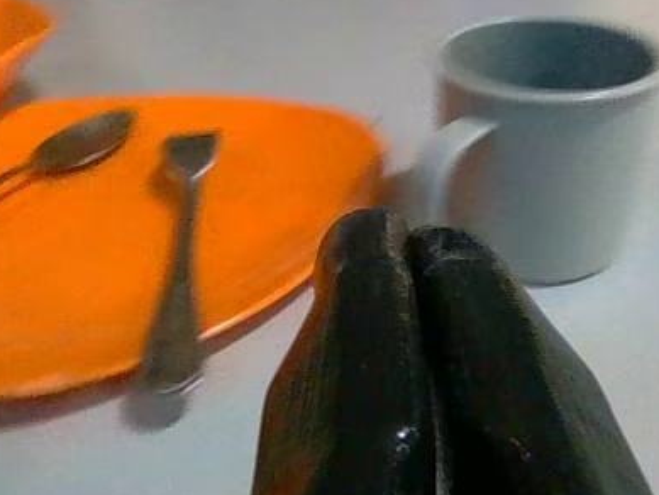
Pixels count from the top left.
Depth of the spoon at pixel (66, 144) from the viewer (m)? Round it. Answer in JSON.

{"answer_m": 0.35}

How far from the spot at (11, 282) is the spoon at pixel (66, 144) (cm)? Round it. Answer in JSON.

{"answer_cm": 10}

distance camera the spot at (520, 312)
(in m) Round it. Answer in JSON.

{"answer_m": 0.07}

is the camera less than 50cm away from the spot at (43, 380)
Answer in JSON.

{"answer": true}

